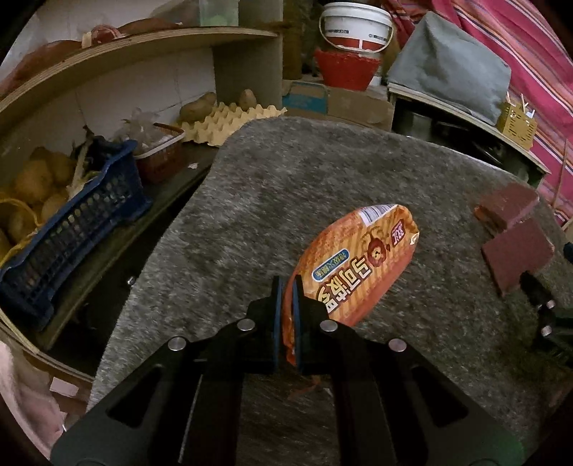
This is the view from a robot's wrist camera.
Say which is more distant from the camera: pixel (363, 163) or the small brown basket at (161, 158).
the small brown basket at (161, 158)
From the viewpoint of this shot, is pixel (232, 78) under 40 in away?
yes
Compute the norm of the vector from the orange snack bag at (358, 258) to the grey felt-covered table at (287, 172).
around 5.6 in
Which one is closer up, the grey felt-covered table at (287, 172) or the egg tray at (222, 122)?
the grey felt-covered table
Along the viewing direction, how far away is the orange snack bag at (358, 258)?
around 5.6 in
